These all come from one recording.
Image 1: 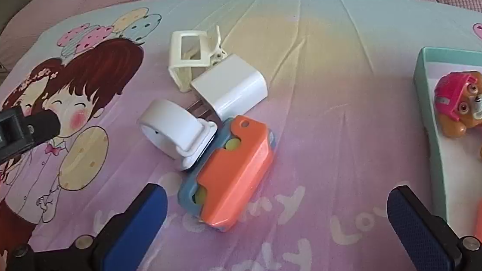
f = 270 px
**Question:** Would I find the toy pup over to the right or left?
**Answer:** right

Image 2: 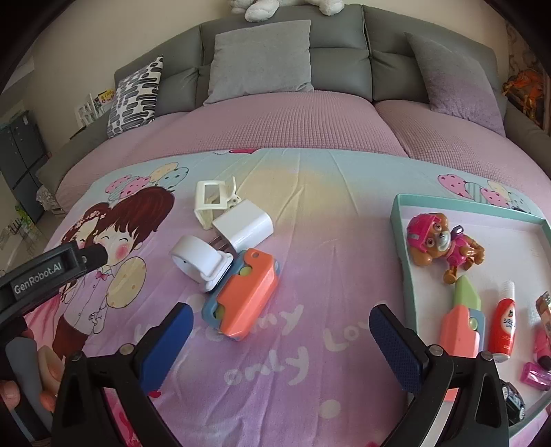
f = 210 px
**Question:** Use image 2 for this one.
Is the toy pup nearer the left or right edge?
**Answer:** right

